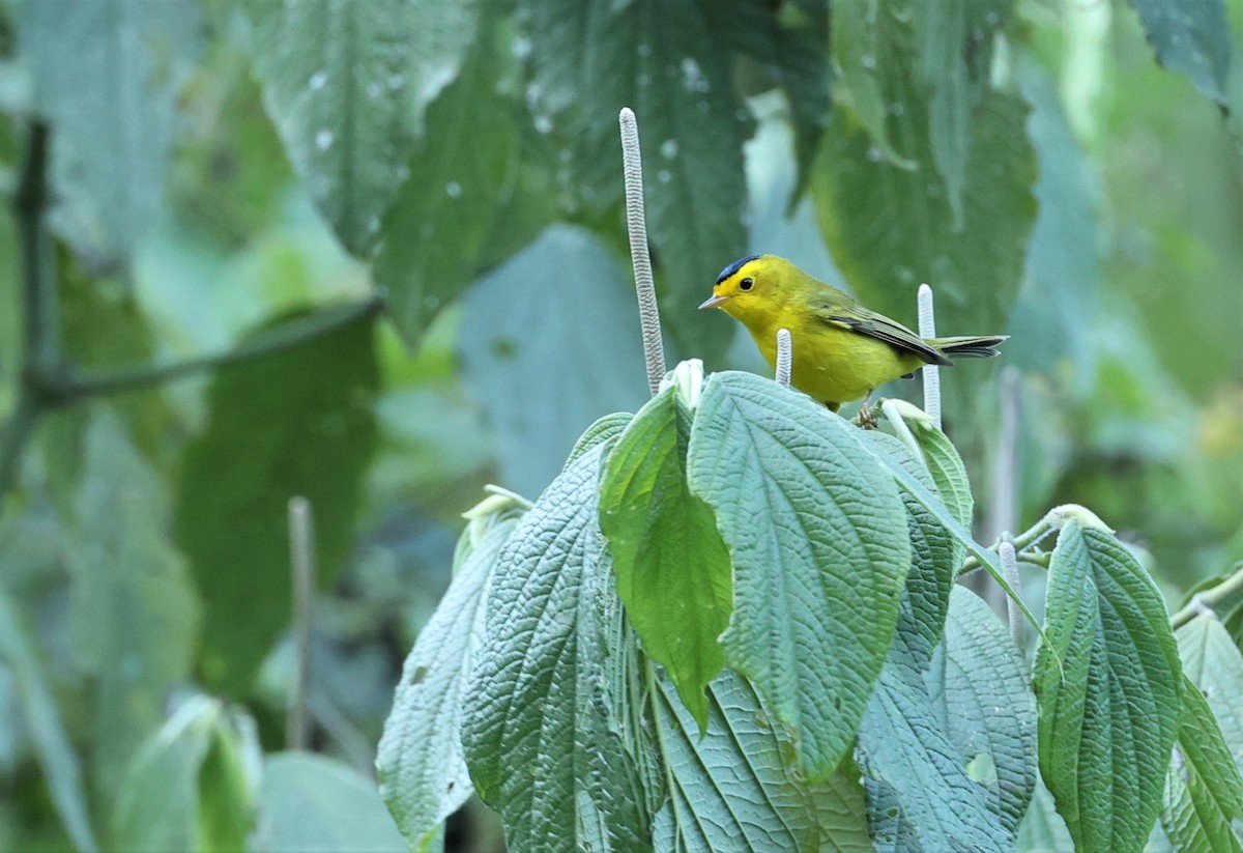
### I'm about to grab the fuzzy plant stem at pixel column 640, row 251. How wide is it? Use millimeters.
Best guess: 6 millimeters.

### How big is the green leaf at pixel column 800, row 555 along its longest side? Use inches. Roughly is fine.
About 5 inches.

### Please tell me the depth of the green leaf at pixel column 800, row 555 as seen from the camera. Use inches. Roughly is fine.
Around 30 inches.

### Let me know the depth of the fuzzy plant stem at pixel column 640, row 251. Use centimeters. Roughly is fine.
It's 80 centimeters away.

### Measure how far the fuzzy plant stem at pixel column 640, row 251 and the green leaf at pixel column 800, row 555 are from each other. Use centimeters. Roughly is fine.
About 13 centimeters, straight-line.

